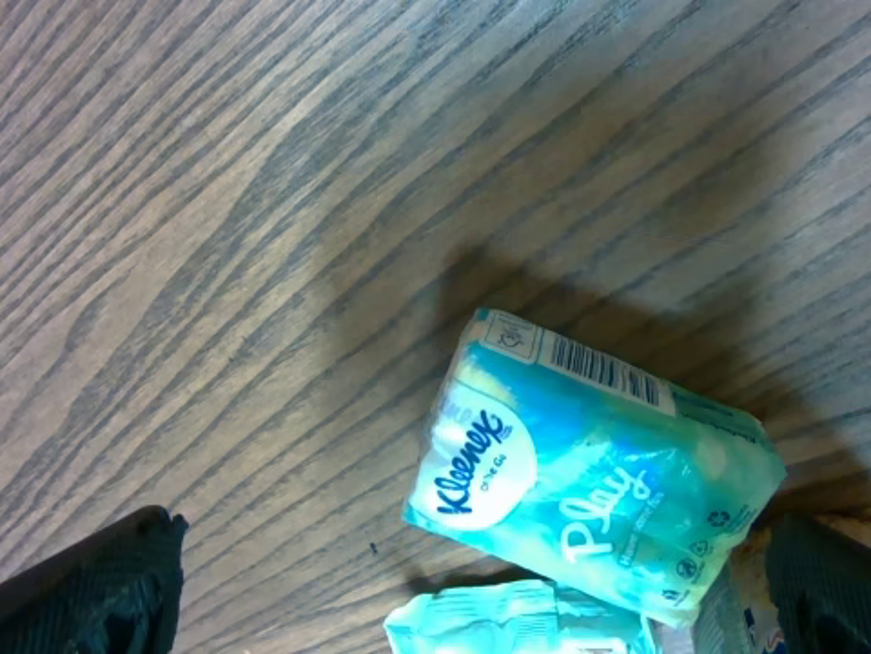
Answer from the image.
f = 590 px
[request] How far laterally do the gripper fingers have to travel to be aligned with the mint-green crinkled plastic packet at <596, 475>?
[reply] 2.3 centimeters right
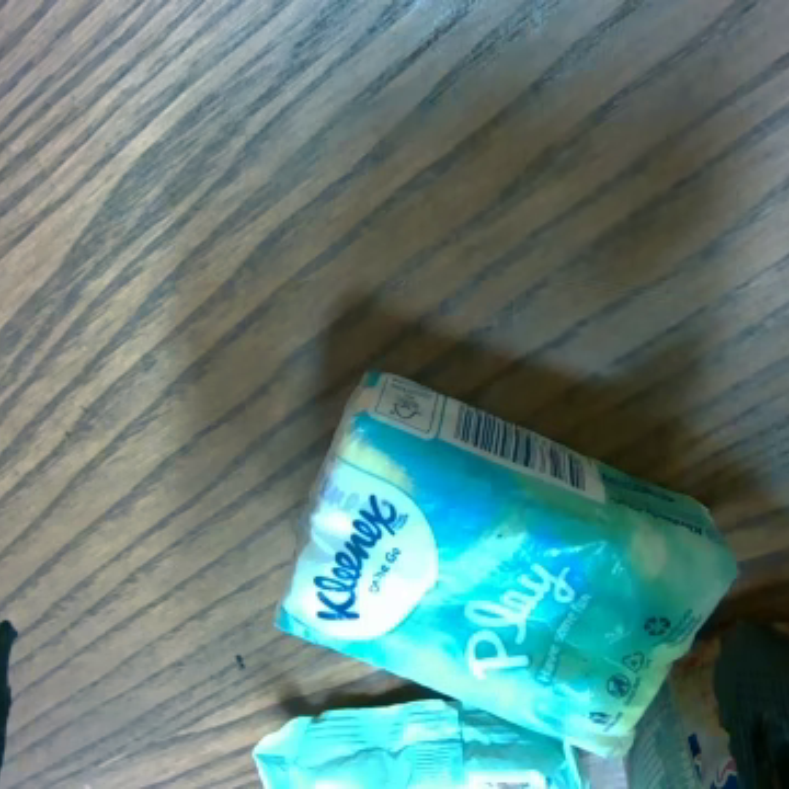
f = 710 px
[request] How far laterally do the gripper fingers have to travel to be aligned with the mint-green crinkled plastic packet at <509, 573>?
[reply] 2.3 centimeters right
